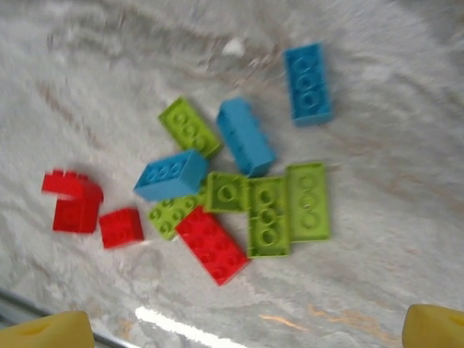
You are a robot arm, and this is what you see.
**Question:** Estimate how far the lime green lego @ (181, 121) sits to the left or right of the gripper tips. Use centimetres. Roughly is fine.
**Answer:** Left 6 centimetres

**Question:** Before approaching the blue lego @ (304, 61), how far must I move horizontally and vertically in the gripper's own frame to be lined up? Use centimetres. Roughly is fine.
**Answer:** Right 5 centimetres, then up 4 centimetres

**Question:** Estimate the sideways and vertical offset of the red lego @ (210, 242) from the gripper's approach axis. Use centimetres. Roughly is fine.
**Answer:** Left 3 centimetres, then down 10 centimetres

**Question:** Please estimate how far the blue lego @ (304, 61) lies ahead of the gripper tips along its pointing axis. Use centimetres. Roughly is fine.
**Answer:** 25 centimetres

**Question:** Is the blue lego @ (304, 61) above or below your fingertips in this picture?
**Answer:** Above

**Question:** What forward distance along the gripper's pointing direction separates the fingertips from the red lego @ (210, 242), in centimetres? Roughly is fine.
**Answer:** 18 centimetres

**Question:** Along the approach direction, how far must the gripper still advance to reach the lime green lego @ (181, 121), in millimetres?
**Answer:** 259 millimetres

